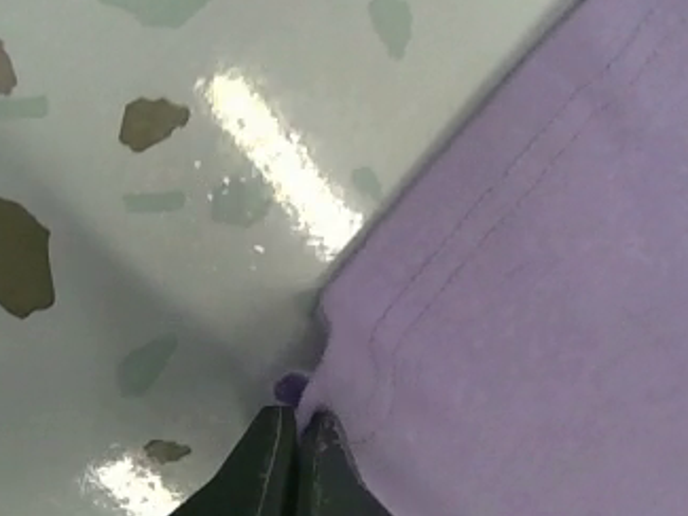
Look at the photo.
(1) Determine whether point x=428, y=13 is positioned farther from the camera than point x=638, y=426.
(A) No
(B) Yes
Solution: (A)
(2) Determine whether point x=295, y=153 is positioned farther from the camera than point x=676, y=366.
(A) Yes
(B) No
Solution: (B)
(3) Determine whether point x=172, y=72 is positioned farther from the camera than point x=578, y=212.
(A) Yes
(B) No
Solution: (B)
